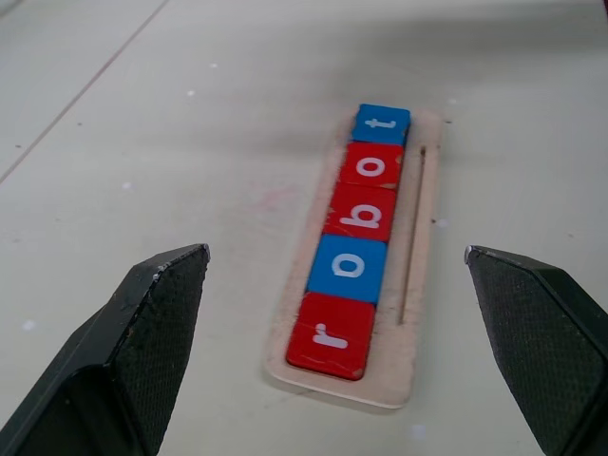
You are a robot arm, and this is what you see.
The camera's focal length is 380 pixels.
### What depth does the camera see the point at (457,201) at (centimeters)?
19.0 centimeters

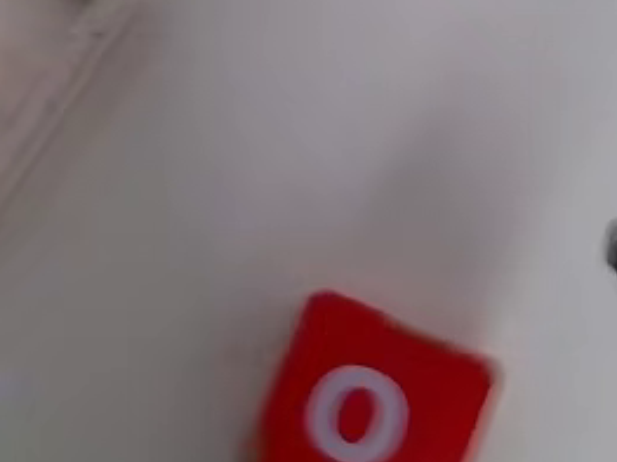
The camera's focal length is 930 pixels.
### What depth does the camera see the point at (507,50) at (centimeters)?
16.3 centimeters

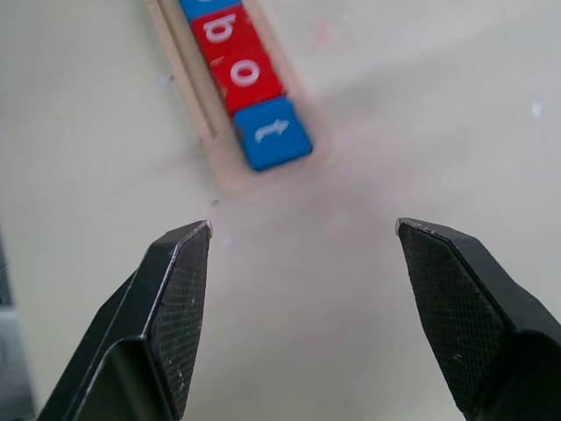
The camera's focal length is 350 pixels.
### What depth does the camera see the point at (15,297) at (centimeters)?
16.2 centimeters

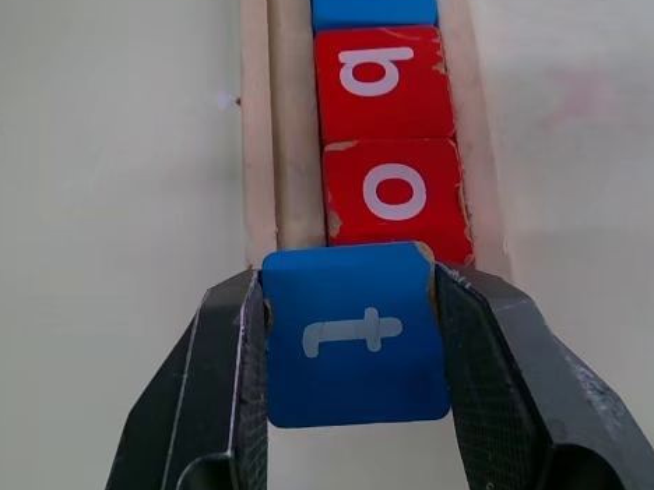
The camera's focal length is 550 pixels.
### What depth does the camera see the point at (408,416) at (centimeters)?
9.3 centimeters

